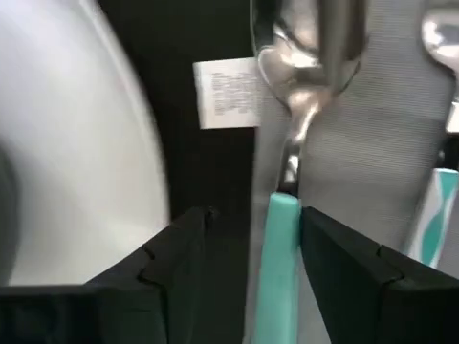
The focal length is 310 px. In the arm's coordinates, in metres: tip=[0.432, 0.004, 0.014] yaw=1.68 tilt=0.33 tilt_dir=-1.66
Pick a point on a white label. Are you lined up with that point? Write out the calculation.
White label: at (227, 94)
Going straight down, the gripper lands at: (258, 225)
Offset right in the picture ≈ -0.015 m
Offset up in the picture ≈ 0.044 m
Picture right, in the arm's axes = (cos(yaw), sin(yaw)) = (cos(1.68), sin(1.68)) = (-0.109, 0.994)
Picture up, in the arm's axes = (-sin(yaw), cos(yaw)) = (-0.994, -0.109)
Move = offset right × picture right + offset up × picture up = -0.015 × (-0.109, 0.994) + 0.044 × (-0.994, -0.109) = (-0.042, -0.020) m
New position = tip + move = (0.432, 0.004) + (-0.042, -0.020) = (0.390, -0.016) m
Length of the move = √((-0.042)² + (-0.020)²) = 0.047 m
Lined up (within 0.02 m)? 0.047 ≥ 0.02, so no
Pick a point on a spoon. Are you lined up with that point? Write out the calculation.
Spoon: at (279, 248)
Going straight down, the gripper lands at: (258, 225)
Offset right in the picture ≈ 0.007 m
Offset up in the picture ≈ -0.007 m
Picture right, in the arm's axes = (cos(yaw), sin(yaw)) = (cos(1.68), sin(1.68)) = (-0.109, 0.994)
Picture up, in the arm's axes = (-sin(yaw), cos(yaw)) = (-0.994, -0.109)
Move = offset right × picture right + offset up × picture up = 0.007 × (-0.109, 0.994) + (-0.007) × (-0.994, -0.109) = (0.006, 0.008) m
New position = tip + move = (0.432, 0.004) + (0.006, 0.008) = (0.438, 0.012) m
Length of the move = √(0.006² + 0.008²) = 0.010 m
Lined up (within 0.02 m)? 0.010 < 0.02, so yes
